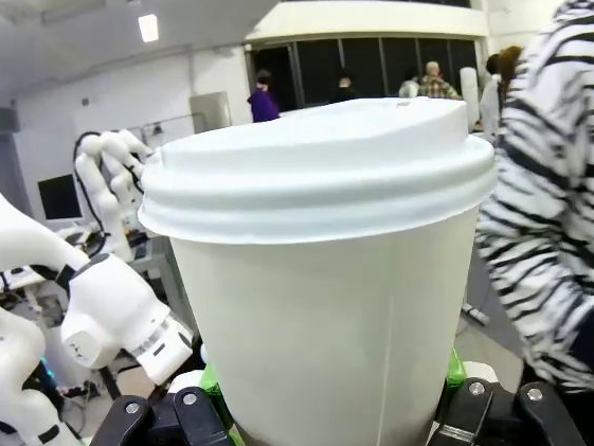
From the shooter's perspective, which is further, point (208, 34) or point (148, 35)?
point (208, 34)

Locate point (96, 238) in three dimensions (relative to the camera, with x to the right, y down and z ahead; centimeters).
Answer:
(-138.1, 10.0, 241.4)

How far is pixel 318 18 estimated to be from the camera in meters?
5.888

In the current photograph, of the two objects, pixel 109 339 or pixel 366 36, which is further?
pixel 366 36

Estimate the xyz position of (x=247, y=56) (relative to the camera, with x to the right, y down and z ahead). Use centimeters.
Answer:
(-85.1, -279.9, 605.1)

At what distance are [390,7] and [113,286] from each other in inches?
281.86

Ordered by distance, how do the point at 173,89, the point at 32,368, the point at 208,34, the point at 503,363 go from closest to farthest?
the point at 32,368 < the point at 503,363 < the point at 208,34 < the point at 173,89

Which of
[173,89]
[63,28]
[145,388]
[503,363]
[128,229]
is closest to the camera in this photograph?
[145,388]

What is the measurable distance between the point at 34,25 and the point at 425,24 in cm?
638.8

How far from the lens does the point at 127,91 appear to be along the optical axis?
5.657m

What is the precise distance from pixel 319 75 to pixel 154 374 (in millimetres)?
6585

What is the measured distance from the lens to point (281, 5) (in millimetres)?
5686

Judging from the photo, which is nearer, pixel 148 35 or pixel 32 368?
pixel 32 368

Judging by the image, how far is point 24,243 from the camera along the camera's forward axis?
0.500 meters

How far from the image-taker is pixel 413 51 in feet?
21.958

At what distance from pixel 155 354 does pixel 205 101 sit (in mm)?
6069

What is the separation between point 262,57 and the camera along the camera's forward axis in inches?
239.62

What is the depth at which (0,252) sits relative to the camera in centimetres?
46.6

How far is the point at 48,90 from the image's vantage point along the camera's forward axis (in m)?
5.210

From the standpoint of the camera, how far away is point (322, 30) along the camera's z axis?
5967 mm

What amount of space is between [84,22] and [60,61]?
61.54 inches

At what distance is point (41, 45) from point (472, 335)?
4575 mm

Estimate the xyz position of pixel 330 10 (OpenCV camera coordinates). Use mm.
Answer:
(549, -3650, 5895)
